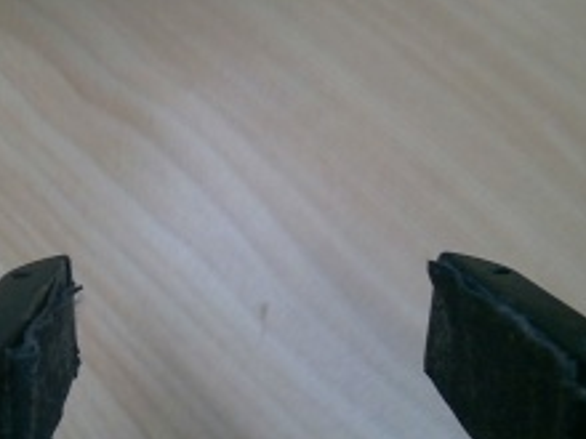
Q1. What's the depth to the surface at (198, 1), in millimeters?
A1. 227 mm

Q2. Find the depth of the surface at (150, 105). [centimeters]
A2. 19.6 cm

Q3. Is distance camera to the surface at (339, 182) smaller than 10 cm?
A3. Nope

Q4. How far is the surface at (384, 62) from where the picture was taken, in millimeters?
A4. 230 mm

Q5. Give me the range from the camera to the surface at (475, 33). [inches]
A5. 9.8 in

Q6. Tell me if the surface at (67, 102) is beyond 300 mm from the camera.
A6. Nope

